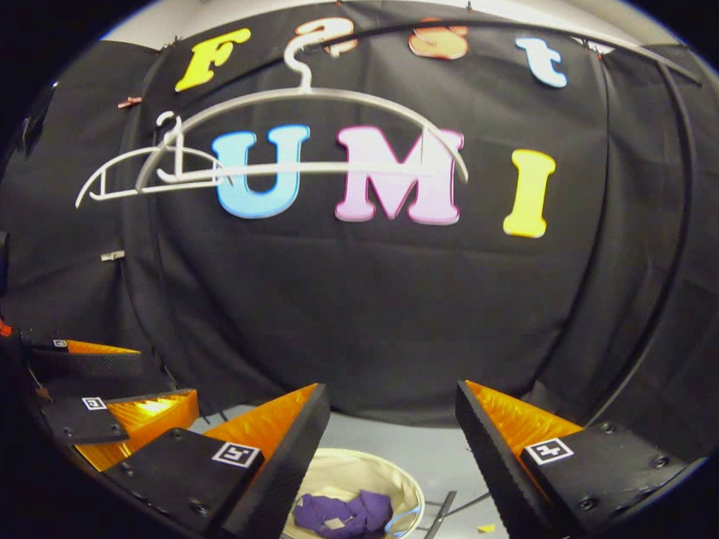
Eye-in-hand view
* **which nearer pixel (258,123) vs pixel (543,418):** pixel (543,418)
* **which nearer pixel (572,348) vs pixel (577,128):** pixel (577,128)
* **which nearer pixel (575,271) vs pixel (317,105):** pixel (317,105)
